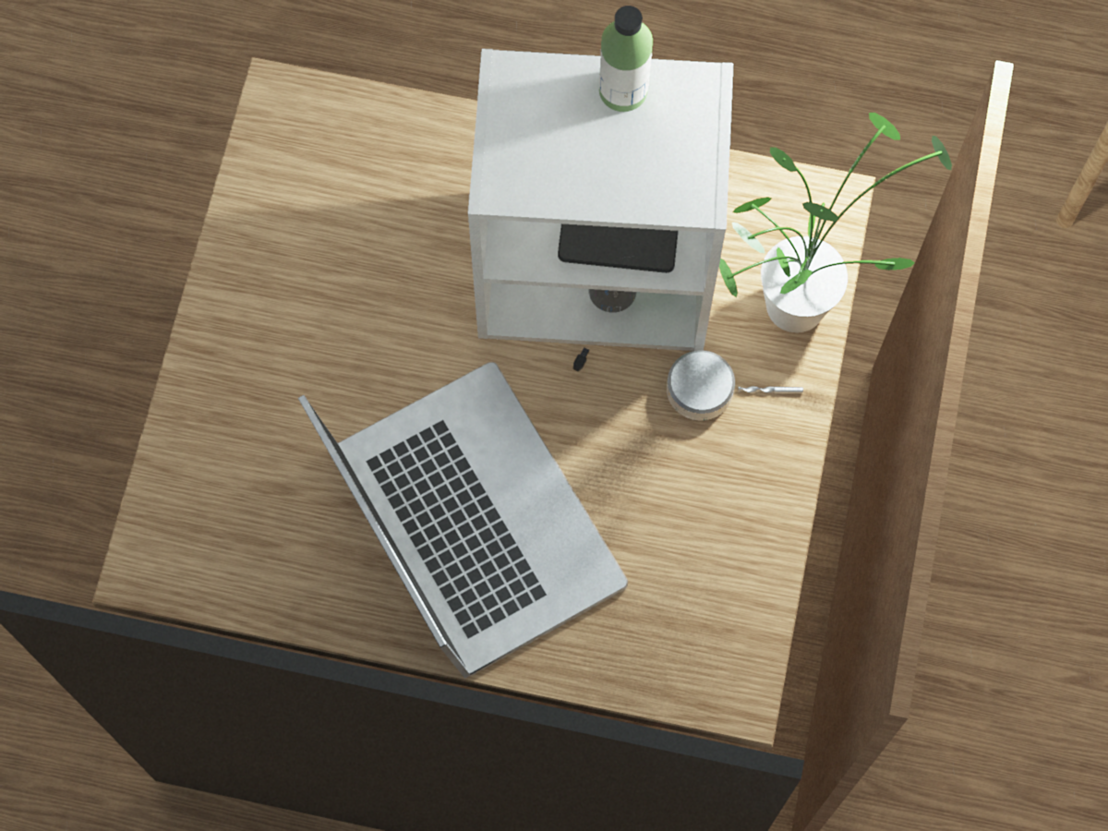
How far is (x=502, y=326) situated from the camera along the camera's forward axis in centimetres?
277.1

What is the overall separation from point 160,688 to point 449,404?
1.692 feet

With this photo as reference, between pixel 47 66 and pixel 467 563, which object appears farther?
pixel 47 66

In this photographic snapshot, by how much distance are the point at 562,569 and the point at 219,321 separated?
0.553 metres

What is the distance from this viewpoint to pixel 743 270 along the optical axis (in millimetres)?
2558

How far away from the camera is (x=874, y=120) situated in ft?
8.161

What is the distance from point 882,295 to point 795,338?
80.0 cm

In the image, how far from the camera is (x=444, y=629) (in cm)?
263.9

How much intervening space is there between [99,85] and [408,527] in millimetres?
1344

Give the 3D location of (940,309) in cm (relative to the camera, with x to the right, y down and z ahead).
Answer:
(46.6, -12.7, 260.5)

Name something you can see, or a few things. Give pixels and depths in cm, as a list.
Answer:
- phone [619,247]: 259.9 cm

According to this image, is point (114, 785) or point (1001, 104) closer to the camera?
point (1001, 104)

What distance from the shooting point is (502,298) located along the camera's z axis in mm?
2784

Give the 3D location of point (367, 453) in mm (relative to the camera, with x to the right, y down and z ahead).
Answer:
(-234, 48, 2714)

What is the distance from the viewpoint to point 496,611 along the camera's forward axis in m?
2.646

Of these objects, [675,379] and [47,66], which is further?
[47,66]

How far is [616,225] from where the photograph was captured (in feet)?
7.960

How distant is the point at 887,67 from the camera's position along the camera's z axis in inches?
144.93
